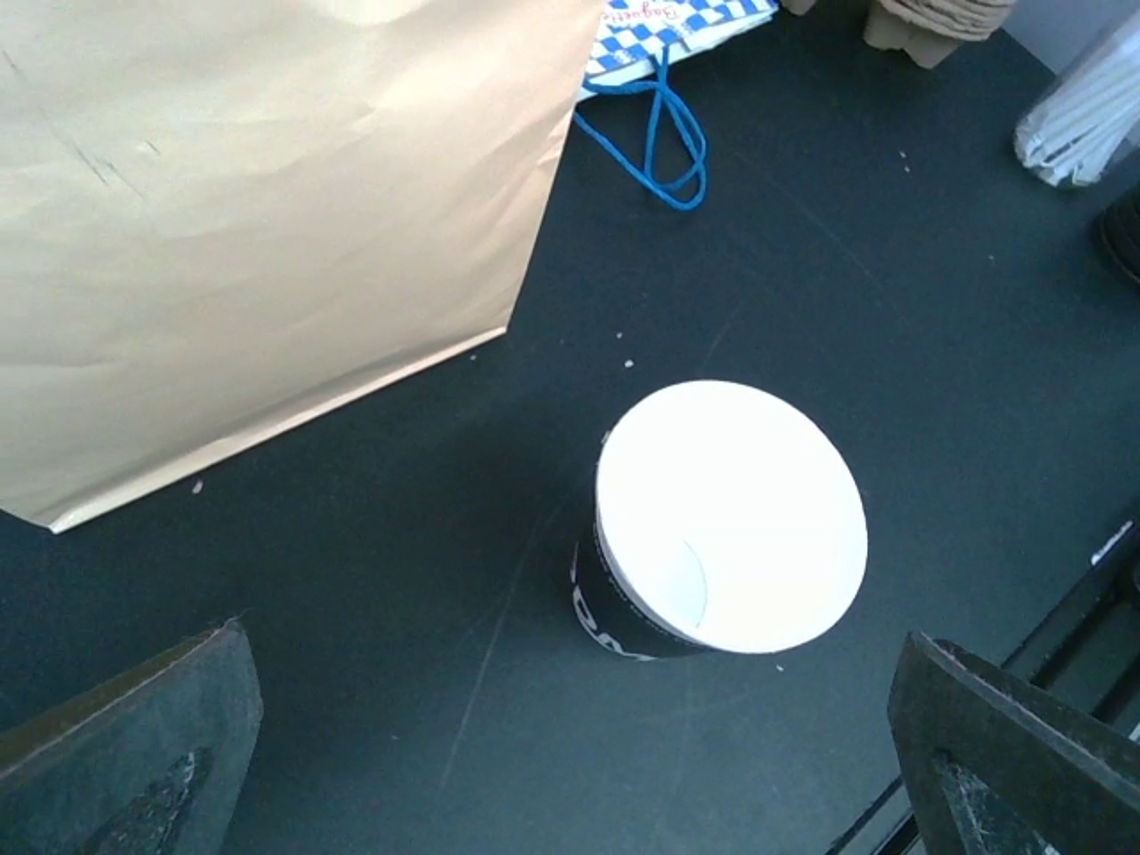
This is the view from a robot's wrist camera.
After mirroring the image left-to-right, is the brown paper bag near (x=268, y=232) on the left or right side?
right

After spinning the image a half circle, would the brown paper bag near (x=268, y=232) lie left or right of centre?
right

